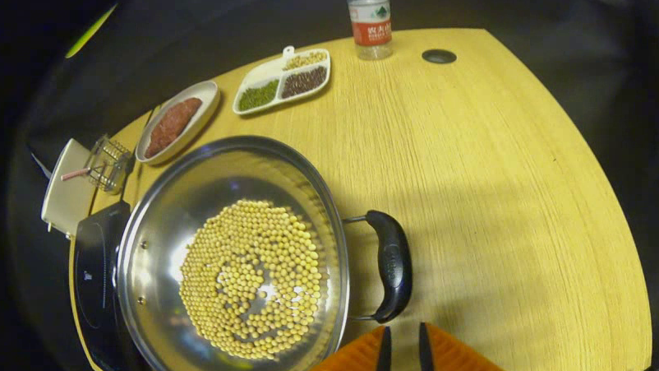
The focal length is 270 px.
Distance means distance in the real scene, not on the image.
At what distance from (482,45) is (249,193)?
474mm

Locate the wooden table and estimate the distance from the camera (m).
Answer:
(497, 189), 0.217 m

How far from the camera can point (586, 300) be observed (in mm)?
126

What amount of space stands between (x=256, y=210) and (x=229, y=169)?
5.7cm

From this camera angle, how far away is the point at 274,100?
36.5 centimetres

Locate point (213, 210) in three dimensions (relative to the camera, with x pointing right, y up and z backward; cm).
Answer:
(-13.7, -2.7, -28.5)

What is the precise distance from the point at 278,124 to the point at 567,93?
2.111ft

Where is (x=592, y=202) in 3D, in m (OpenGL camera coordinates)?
(0.269, -0.008, -0.172)

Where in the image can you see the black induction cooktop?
[93, 280]

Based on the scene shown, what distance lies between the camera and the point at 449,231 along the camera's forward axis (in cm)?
20.9

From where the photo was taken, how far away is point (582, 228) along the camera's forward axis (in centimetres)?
16.4

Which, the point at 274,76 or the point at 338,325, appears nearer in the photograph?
the point at 338,325

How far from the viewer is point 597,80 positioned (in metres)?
0.321

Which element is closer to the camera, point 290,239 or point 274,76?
point 290,239

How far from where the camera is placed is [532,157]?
22.3cm

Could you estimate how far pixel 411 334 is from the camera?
0.553 feet

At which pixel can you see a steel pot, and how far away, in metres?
(234, 164), 0.261 metres

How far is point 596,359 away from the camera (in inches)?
3.36

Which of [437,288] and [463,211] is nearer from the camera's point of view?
[437,288]

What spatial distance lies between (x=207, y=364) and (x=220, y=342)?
0.111ft
